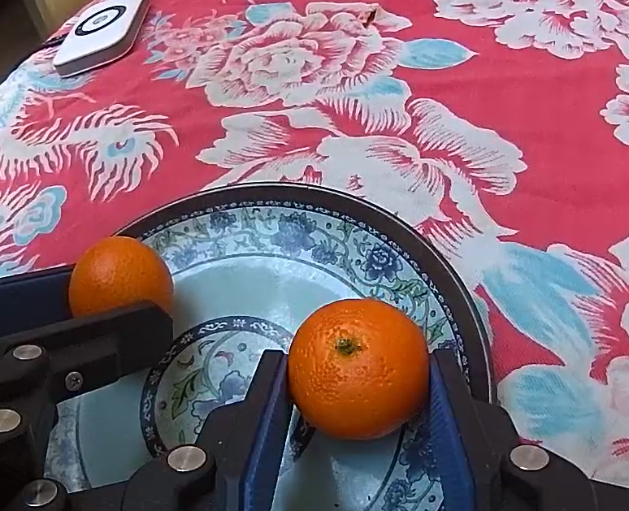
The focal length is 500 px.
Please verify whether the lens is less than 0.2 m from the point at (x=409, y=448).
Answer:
Yes.
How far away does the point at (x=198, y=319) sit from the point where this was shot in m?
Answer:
Maybe 0.160 m.
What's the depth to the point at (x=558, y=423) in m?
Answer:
Looks like 0.120 m.
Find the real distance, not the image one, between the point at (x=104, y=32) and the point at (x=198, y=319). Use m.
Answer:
Looks like 0.248 m.
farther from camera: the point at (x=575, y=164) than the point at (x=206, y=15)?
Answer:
No.
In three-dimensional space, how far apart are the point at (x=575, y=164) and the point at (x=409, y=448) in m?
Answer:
Best guess: 0.129 m.
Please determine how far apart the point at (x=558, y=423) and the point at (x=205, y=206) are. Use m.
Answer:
roughly 0.136 m
